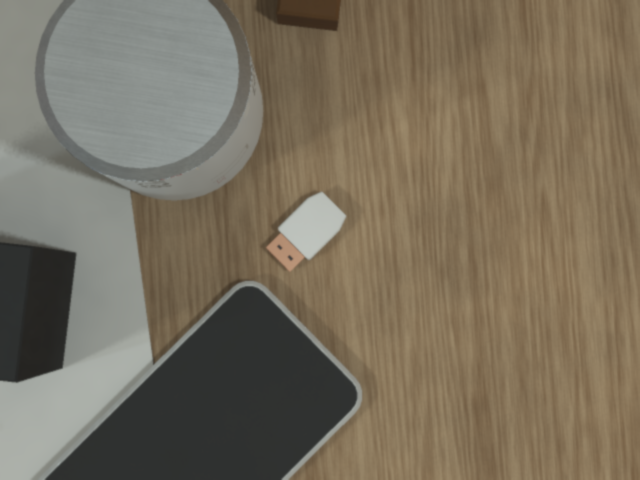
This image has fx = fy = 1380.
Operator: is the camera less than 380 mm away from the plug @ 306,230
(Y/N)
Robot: N.
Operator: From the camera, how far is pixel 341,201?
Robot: 576 mm.
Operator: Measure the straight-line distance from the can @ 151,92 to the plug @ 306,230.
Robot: 122 mm.
